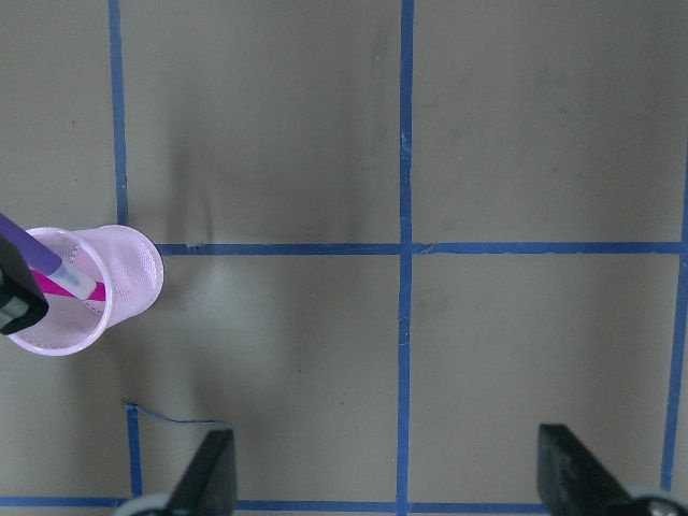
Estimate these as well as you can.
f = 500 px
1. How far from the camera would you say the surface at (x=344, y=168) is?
Around 42.5cm.
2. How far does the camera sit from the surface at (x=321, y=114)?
Around 42.0cm.
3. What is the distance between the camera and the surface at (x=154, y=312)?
Around 44.5cm.
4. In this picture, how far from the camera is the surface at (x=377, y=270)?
Around 43.4cm.
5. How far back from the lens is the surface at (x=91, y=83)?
Around 42.3cm.
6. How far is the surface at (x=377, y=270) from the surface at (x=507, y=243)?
Around 11.3cm.
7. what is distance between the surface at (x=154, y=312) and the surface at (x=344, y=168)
Around 21.1cm.
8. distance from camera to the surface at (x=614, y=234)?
Around 42.5cm.
